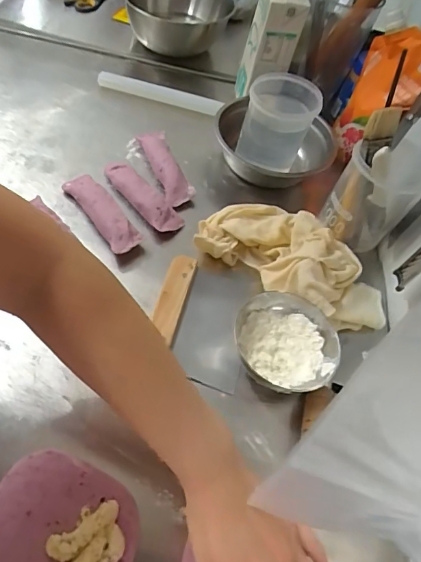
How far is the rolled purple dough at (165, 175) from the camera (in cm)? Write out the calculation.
Edges: (149, 134), (184, 203)
Actual size ≈ 12.0 cm
Size in pixels = √((184 − 149)² + (203 − 134)²) = 77 px
Focal length ≈ 410 px
Depth = focal length × actual size / size in pixels = 410 × 12.0 / 77 = 63.9 cm
